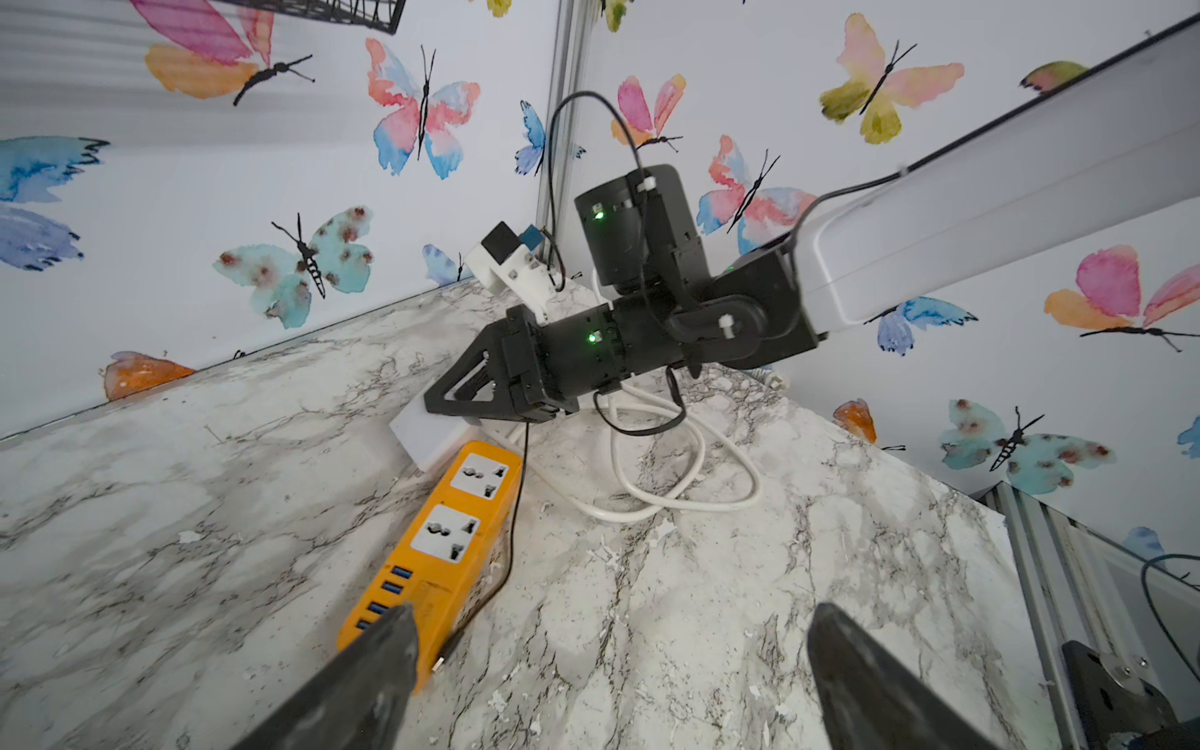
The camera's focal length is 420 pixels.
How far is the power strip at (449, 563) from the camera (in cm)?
26.7
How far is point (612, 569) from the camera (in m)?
0.326
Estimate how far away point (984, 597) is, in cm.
39.9
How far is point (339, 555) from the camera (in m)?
0.286
